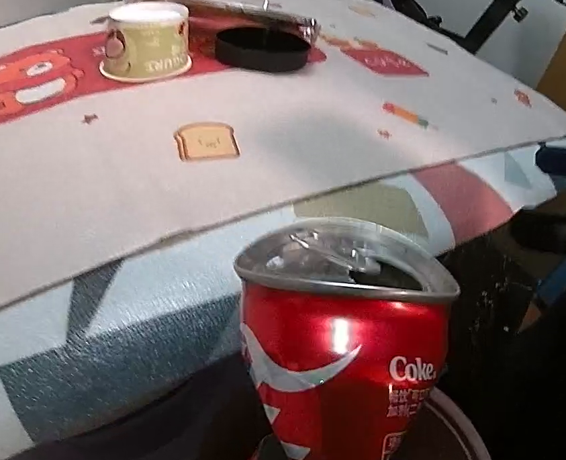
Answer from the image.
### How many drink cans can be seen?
There is one drink can.

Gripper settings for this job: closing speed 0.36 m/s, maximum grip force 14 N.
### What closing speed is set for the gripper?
0.36 m/s

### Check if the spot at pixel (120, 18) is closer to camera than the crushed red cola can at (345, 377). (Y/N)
N.

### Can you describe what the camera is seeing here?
A crushed red Coke can is in the foreground, in front of the edge of a table. The table has a light mat printed with cartoon pictures over a cover with coloured geometric shapes. A paper tub and a round black object sit toward the back of the table.

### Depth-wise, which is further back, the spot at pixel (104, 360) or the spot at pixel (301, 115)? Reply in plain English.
I think the spot at pixel (301, 115).

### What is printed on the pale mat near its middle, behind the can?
A cartoon slice of bread

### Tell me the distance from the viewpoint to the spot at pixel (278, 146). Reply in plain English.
Roughly 27.8 centimeters from the viewpoint.

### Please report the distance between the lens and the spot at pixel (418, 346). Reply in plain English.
Approximately 7.3 centimeters.

